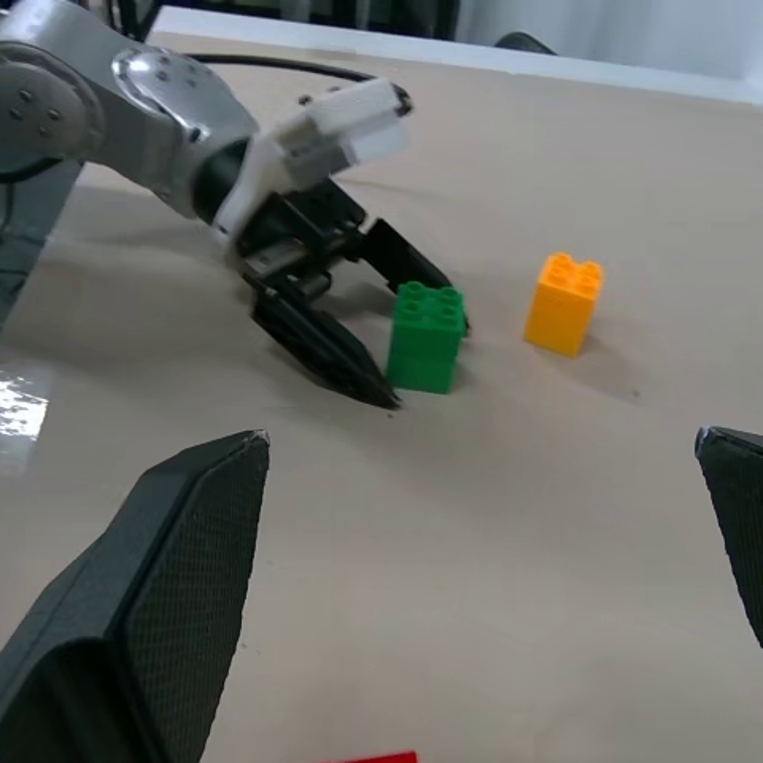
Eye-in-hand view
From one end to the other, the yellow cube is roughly 4 cm.
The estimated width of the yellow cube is 3 cm.
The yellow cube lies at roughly 30 cm from the camera.
